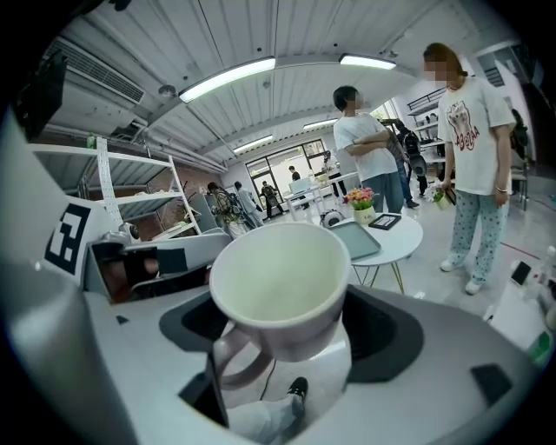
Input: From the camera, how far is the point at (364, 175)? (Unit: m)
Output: It's about 0.998 m away.
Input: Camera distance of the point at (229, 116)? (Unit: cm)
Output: It's about 228.2 cm away.
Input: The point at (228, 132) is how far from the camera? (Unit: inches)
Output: Its depth is about 113.2 in.
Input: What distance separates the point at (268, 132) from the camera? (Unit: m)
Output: About 3.724 m.
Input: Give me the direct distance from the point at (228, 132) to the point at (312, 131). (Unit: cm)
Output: About 340.5 cm.
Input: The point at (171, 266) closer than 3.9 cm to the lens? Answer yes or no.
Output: no
